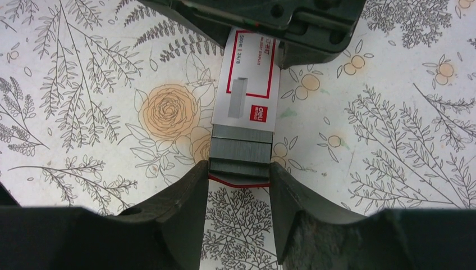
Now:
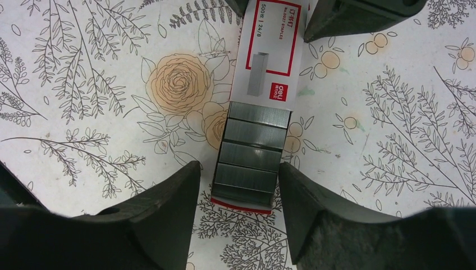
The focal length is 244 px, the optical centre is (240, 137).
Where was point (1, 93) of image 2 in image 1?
[11, 127]
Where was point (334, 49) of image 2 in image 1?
[314, 72]
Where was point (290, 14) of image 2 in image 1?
[266, 43]
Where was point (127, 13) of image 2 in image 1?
[123, 52]
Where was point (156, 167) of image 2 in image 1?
[147, 190]
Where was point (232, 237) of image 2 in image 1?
[221, 259]
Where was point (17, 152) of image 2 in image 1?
[21, 180]
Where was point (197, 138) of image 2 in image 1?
[185, 161]
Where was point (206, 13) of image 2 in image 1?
[192, 47]
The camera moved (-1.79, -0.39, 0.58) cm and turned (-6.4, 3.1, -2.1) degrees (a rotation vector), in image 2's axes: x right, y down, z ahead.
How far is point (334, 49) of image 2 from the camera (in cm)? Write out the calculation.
Match in image 1: (314, 72)
Lens distortion: small
With the camera's turn undone = (314, 72) rotated by (6.4, -3.1, 2.1) degrees = (305, 46)
Disparity in x = 305 - 334 = -29 px
Pixels from centre = 305 - 240 = 65 px
Depth = (focal length * move right - pixels from centre * move ahead) / disparity = (244 * (-1.79) - 65 * 0.58) / (-29) = (-436.76 - 37.7) / (-29) = -474.46 / (-29) = 16.4 cm
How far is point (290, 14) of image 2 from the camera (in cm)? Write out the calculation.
Match in image 1: (266, 43)
Lens distortion: small
With the camera's turn undone = (266, 43) rotated by (6.4, -3.1, 2.1) degrees = (258, 12)
Disparity in x = 258 - 290 = -32 px
Pixels from centre = 258 - 240 = 18 px
Depth = (focal length * move right - pixels from centre * move ahead) / disparity = (244 * (-1.79) - 18 * 0.58) / (-32) = (-436.76 - 10.44) / (-32) = -447.2 / (-32) = 14.0 cm
